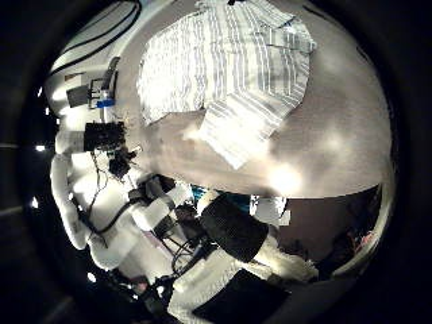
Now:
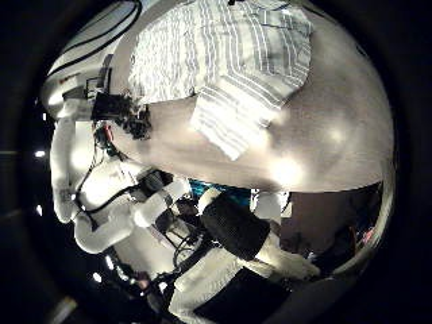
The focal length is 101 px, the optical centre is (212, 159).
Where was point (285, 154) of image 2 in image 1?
[284, 164]
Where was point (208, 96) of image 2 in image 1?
[216, 111]
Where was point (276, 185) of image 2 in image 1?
[275, 192]
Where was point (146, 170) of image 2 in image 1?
[146, 175]
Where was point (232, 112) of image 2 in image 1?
[237, 126]
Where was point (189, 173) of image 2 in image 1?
[193, 180]
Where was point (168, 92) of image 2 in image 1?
[177, 104]
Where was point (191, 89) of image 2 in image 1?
[200, 104]
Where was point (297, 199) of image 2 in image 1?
[295, 205]
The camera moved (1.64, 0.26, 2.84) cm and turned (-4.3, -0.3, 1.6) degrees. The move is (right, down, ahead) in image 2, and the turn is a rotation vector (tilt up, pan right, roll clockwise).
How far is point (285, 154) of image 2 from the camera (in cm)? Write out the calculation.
In image 1: (284, 164)
Lens distortion: too large to triangulate
Depth ~ 19.3 cm
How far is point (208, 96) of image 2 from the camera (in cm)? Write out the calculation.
In image 1: (216, 111)
Lens distortion: too large to triangulate
Depth ~ 21.7 cm
